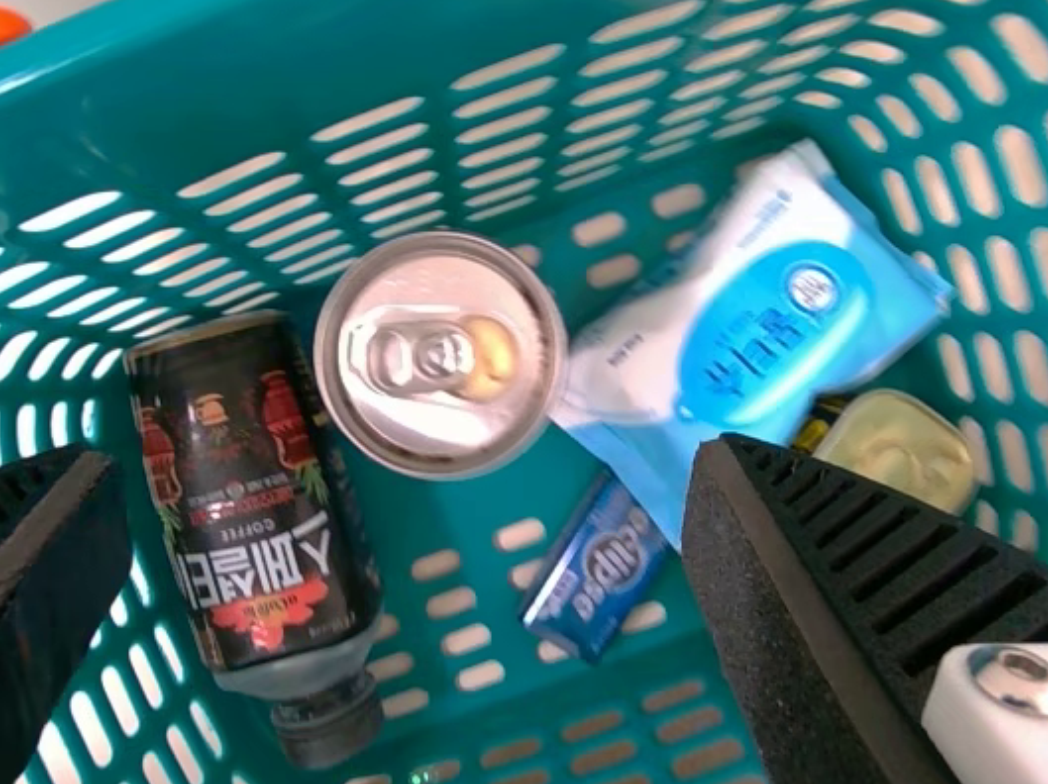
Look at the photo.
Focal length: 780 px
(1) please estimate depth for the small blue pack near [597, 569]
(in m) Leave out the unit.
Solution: 0.309
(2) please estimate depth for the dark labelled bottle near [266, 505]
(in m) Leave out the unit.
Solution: 0.258
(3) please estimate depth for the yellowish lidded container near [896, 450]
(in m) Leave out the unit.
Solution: 0.281
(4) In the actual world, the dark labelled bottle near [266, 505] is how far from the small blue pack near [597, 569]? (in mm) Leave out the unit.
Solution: 134
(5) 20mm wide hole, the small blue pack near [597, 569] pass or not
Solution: No
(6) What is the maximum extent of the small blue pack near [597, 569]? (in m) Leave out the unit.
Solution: 0.065
